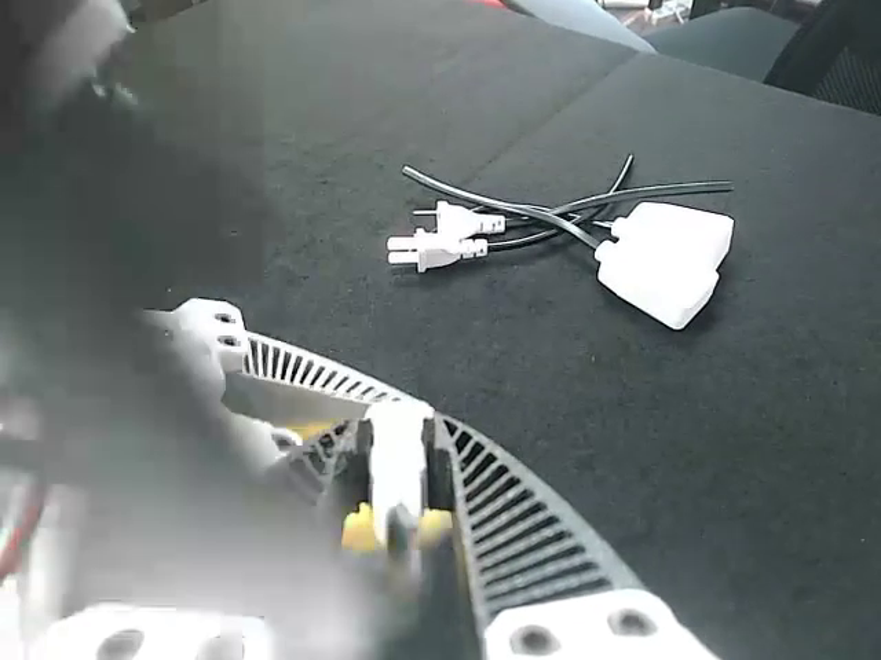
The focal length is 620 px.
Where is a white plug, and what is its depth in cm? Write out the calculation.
Location: (430, 250)
Edge pixels: (386, 244), (468, 258)
Span in the image = sqrt((468 - 386)^2 + (258 - 244)^2) = 83 px
Actual span ≈ 4.2 cm
Distance = focal length * actual span / span in the image = 620 * 4.2 / 83 = 31.4 cm
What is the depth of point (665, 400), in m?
0.255
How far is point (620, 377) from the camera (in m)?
0.263
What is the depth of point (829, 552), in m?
0.215
